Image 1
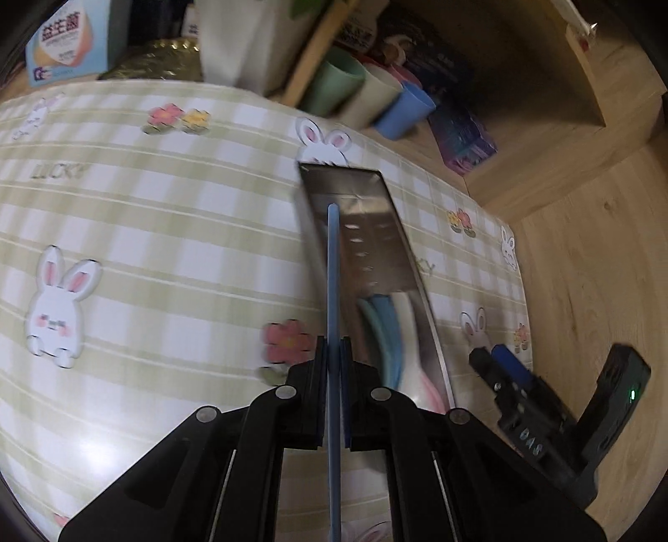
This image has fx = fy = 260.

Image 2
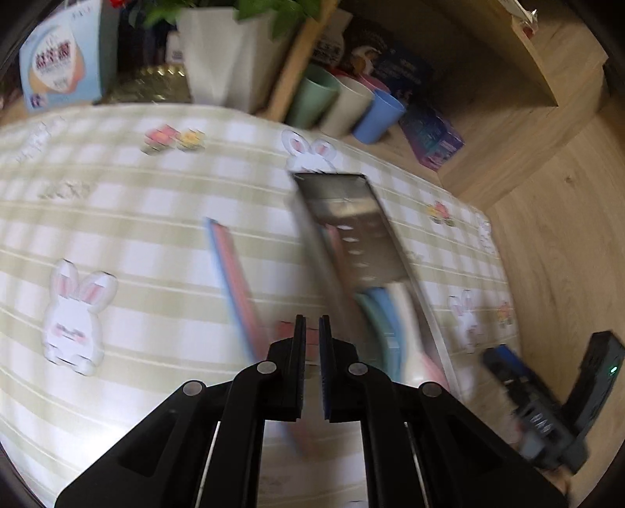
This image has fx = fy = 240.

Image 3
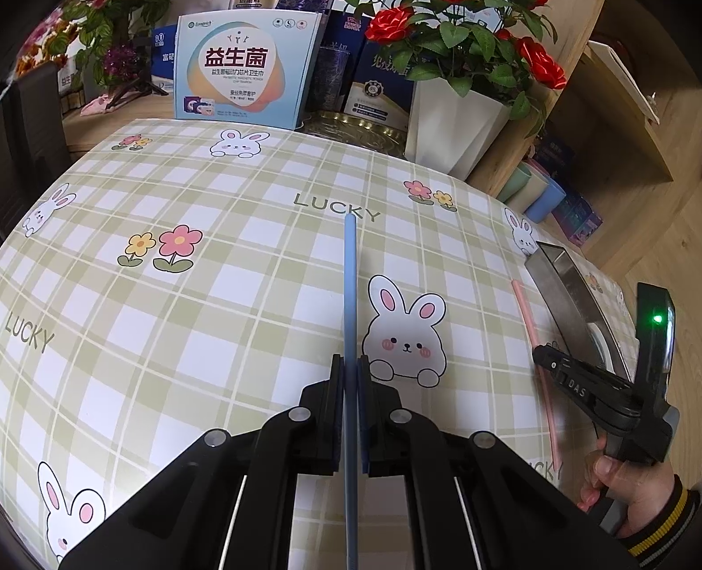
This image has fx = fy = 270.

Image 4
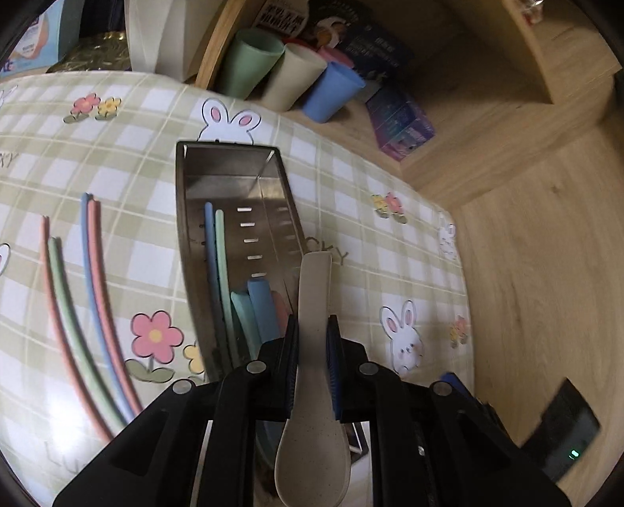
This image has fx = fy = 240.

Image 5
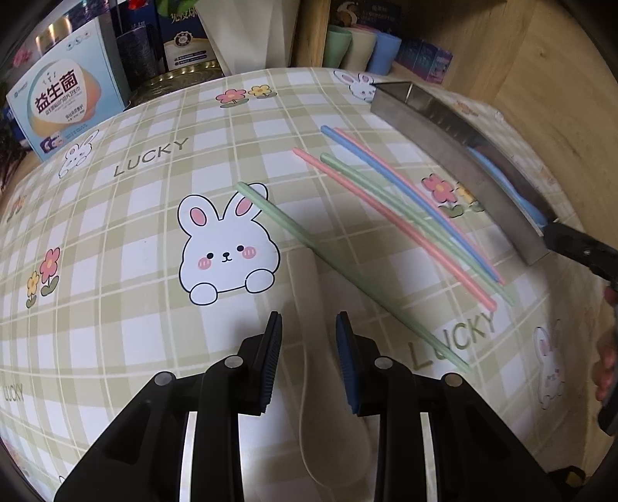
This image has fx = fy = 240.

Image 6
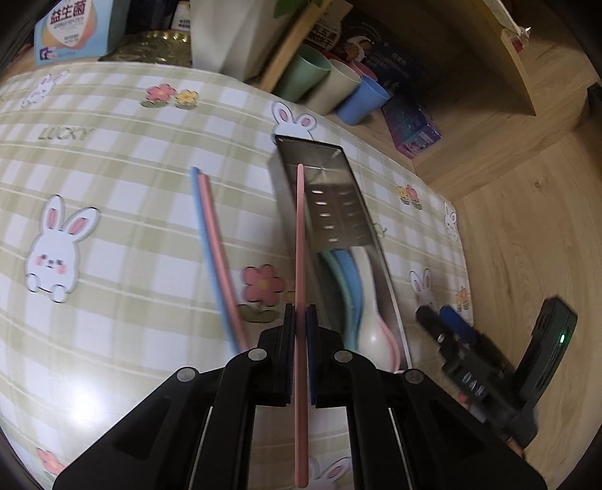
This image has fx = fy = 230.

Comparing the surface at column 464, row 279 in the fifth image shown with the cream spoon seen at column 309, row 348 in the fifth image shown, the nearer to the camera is the cream spoon seen at column 309, row 348 in the fifth image shown.
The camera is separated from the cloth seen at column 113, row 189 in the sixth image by 6.3 in.
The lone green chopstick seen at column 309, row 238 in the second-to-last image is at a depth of 6.6 in.
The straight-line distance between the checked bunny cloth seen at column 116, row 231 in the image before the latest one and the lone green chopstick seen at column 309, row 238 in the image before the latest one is 6.6 in.
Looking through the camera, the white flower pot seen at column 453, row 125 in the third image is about 13.4 in away.
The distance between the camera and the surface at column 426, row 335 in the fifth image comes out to 5.6 in.
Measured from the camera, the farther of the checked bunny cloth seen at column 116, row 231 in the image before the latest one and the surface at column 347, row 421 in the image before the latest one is the checked bunny cloth seen at column 116, row 231 in the image before the latest one.
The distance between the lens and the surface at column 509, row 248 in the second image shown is 16.7 in.
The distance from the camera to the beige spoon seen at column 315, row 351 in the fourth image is 4.5 in.
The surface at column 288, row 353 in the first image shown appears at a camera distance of 7.7 in.
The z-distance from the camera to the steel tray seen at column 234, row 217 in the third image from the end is 8.5 in.
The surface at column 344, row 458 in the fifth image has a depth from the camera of 4.0 in.
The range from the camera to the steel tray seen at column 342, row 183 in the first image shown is 10.0 in.
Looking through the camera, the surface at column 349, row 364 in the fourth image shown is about 3.3 in away.
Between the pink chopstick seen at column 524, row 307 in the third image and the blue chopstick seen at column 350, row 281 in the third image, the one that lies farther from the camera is the pink chopstick.
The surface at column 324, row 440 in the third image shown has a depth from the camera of 2.7 in.
